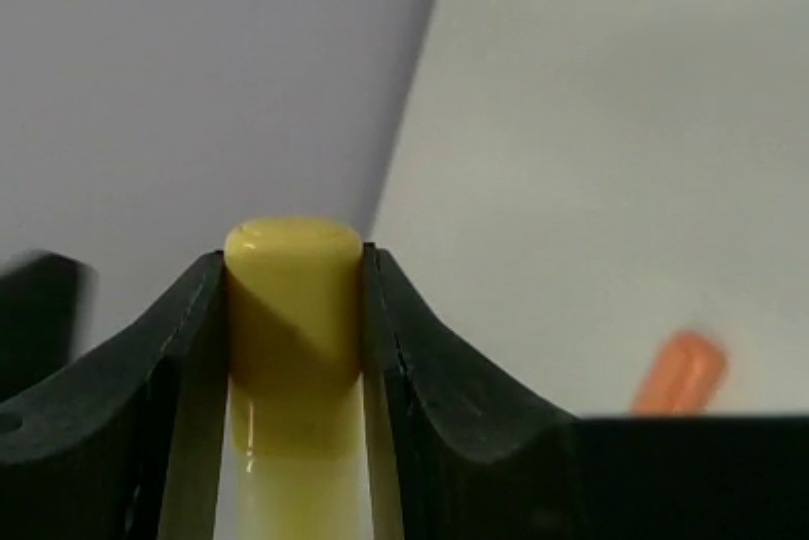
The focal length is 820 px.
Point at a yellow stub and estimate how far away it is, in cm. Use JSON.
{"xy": [292, 267], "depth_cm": 13.1}
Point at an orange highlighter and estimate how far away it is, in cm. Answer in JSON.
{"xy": [684, 376], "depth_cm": 31.1}
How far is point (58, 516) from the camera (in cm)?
5.4
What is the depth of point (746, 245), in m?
0.316
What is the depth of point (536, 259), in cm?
44.3
